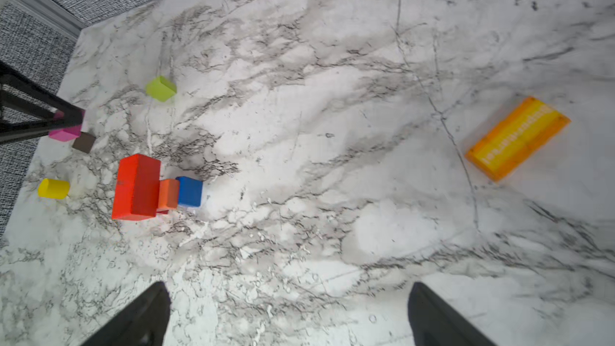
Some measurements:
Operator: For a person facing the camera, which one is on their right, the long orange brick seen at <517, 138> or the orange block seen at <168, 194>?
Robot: the orange block
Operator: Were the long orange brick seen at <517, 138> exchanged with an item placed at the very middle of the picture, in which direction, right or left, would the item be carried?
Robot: right
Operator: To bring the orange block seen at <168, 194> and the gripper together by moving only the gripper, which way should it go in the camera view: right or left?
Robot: left
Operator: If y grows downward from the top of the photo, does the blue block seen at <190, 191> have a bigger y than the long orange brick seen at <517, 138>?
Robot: yes
